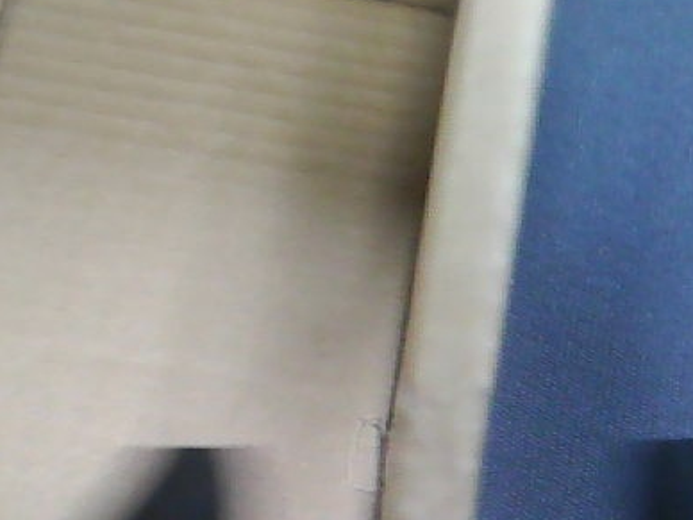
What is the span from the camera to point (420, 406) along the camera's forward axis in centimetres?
7.4

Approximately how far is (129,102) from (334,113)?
0.232 ft

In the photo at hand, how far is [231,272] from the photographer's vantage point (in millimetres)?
281

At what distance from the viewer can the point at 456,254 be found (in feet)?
0.255

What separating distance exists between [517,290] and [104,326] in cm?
13.0

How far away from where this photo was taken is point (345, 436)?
24.9 centimetres

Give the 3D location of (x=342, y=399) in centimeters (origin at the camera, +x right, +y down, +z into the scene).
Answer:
(-0.1, 4.0, 25.5)

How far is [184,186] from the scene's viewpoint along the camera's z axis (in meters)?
0.291

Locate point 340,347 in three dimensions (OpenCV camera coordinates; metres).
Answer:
(-0.002, 0.026, 0.262)

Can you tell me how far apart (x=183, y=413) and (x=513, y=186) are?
0.644 ft

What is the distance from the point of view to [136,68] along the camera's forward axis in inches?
11.79

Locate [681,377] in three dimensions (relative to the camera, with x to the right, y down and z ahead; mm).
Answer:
(111, 39, 284)

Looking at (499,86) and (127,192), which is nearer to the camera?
(499,86)

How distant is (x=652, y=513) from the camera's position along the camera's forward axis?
0.105m

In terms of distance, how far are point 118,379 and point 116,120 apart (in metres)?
0.087

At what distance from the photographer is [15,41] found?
1.026 feet

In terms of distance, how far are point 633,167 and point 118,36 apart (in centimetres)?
17.8

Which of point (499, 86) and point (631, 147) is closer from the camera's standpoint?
point (499, 86)

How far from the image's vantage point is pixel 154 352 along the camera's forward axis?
0.270m

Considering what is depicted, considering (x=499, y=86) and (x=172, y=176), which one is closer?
(x=499, y=86)
